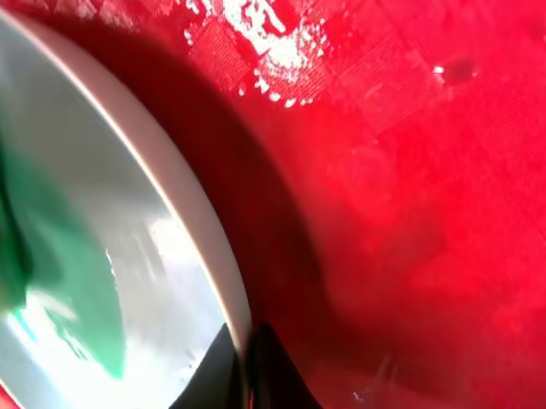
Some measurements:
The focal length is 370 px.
Prompt: From where the camera stands, is pixel (184, 174) or pixel (456, 189) closer?
A. pixel (456, 189)
B. pixel (184, 174)
Response: A.

Prompt: Q: distance between pixel (184, 174) and pixel (357, 312)?
A. 3.2 cm
B. 5.0 cm
Response: B.

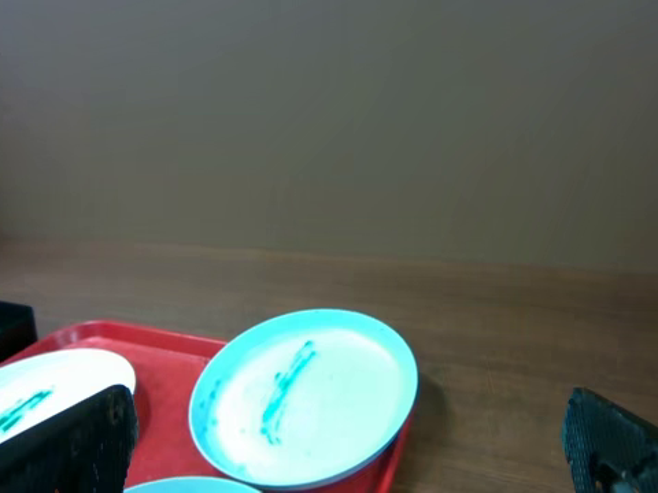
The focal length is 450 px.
Prompt: From where the camera stands, is pixel (339, 178) or pixel (351, 416) closer?
A. pixel (351, 416)
B. pixel (339, 178)
Response: A.

Prompt: Q: distance between pixel (370, 403) and pixel (425, 162)?
A. 34.7 cm
B. 71.8 cm
C. 49.9 cm
Response: A.

